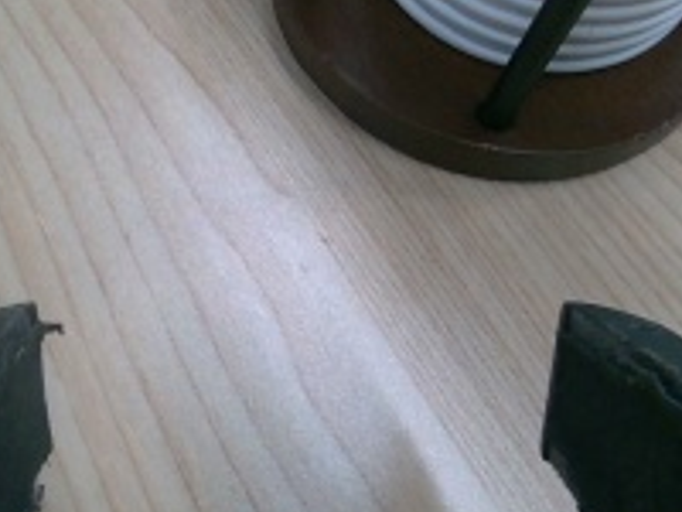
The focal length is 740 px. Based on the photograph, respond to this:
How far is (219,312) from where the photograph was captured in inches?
5.71

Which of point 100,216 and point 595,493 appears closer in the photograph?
point 595,493

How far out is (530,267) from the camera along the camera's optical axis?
160 millimetres

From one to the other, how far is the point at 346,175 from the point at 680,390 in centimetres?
9.5

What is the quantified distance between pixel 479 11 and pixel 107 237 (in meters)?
0.087

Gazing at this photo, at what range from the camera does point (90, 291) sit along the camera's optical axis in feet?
0.467

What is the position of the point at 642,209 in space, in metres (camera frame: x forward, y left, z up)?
(0.170, -0.064, 0.009)

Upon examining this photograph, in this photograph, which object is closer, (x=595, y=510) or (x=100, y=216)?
(x=595, y=510)

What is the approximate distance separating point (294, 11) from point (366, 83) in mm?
24

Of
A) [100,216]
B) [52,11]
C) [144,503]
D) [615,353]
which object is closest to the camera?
[615,353]

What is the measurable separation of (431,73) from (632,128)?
0.043m

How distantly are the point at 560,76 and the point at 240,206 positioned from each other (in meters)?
0.073

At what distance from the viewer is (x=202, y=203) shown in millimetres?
155

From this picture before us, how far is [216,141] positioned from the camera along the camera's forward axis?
0.162 m

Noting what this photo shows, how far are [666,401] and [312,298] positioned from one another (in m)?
0.080

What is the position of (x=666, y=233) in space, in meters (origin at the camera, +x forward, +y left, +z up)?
(0.169, -0.068, 0.004)

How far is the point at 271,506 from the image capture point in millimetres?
130

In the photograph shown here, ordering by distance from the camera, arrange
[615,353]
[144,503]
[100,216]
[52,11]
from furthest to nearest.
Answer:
[52,11]
[100,216]
[144,503]
[615,353]

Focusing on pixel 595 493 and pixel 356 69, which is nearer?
pixel 595 493

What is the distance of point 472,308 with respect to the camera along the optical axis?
154 mm

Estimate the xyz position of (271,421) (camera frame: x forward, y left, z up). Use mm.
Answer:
(137, 13, -31)

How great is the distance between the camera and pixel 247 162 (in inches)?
6.32

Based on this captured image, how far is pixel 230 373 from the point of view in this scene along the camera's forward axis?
0.459 ft
